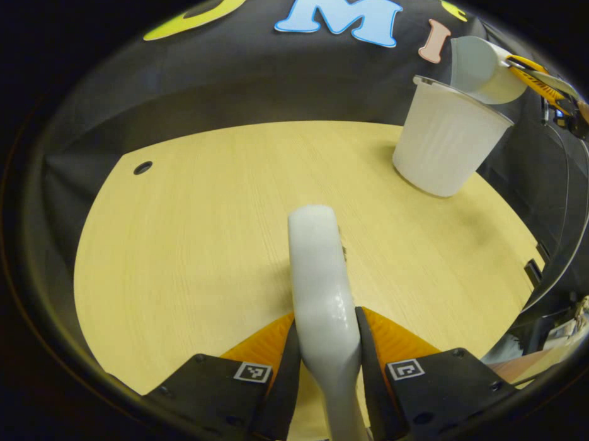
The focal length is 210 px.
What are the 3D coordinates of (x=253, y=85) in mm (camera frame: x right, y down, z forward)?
(-125, -397, 410)

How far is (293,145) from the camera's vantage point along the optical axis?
45.3 cm

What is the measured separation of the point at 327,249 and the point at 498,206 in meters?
0.646

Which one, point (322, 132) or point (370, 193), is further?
point (322, 132)

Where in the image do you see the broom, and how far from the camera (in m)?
(322, 276), 0.122 m

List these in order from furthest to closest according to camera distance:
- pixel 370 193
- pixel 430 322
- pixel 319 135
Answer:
pixel 319 135 → pixel 370 193 → pixel 430 322

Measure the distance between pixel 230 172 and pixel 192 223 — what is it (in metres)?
0.144

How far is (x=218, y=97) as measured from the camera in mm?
413

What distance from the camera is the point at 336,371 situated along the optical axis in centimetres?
8.5

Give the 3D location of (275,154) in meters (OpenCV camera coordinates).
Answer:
(-0.046, -0.165, 0.424)

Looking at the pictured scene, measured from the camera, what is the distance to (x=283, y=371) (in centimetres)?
6.8

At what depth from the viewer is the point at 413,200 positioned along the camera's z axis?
13.87 inches

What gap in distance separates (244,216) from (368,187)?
9.46 inches

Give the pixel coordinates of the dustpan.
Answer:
[484,68]

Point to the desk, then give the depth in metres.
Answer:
[188,245], 0.270 metres

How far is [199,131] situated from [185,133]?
0.145 feet

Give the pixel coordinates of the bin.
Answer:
(446, 144)

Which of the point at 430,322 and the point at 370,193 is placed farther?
the point at 370,193

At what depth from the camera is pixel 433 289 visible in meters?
0.231

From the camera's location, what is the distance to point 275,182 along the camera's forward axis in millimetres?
362

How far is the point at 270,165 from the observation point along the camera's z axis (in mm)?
396
